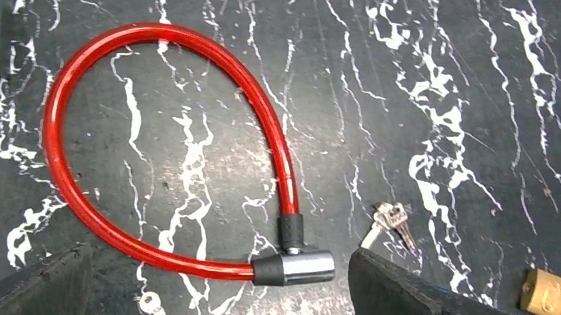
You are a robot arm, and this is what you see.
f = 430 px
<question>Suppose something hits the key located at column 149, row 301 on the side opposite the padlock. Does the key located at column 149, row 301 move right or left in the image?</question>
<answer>Right</answer>
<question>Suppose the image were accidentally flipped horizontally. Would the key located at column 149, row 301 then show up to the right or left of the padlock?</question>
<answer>Right</answer>
